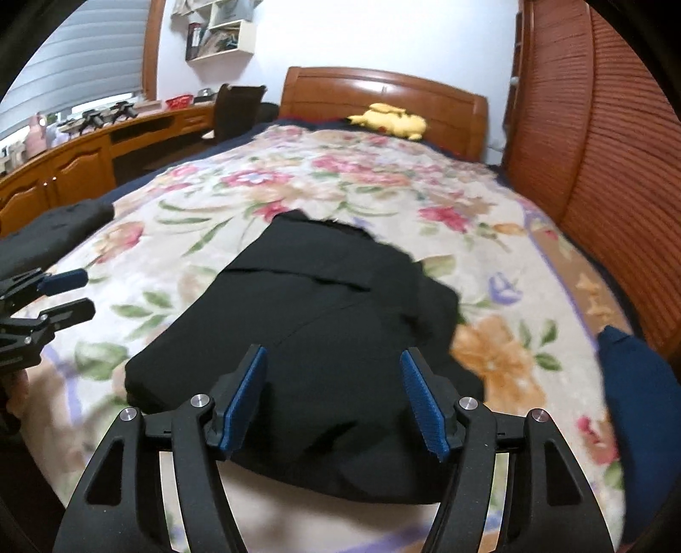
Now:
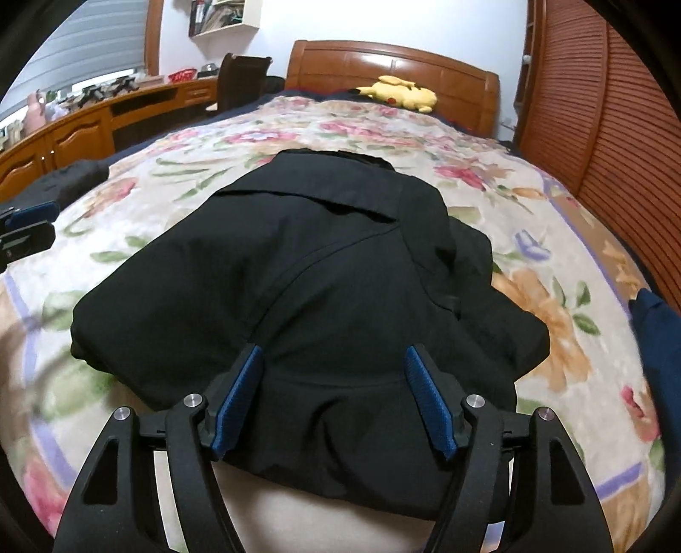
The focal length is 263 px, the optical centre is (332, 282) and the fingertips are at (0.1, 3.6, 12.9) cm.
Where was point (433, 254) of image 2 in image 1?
[398, 319]
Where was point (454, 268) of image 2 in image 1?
[416, 329]
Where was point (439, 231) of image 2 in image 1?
[407, 297]
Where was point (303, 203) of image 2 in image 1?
[296, 278]
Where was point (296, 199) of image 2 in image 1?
[290, 276]
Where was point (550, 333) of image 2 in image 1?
[504, 377]
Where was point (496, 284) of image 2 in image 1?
[459, 336]
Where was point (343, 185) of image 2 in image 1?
[328, 259]
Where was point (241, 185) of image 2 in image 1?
[245, 262]
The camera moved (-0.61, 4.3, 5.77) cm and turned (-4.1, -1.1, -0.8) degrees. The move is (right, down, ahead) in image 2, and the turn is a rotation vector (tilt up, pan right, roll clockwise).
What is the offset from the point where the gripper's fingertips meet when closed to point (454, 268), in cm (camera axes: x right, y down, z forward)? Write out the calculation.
In image 1: (416, 329)
Lens distortion: too large to triangulate
Depth ≈ 15.8 cm
Right of the camera ≈ 7.9 cm
Down from the camera ≈ -0.9 cm
From the fingertips = (right, down, depth) - fingertips = (7.9, -0.9, 15.8) - (0.1, 3.6, 12.9) = (7.8, -4.5, 2.9) cm
Between the fingers? no
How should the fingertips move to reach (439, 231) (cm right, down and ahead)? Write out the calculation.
In image 1: (407, 297)
Lens distortion: too large to triangulate
Depth ≈ 16.8 cm
Right of the camera ≈ 7.4 cm
Down from the camera ≈ -3.5 cm
From the fingertips = (right, down, depth) - fingertips = (7.4, -3.5, 16.8) - (0.1, 3.6, 12.9) = (7.3, -7.1, 3.9) cm
Between the fingers? no
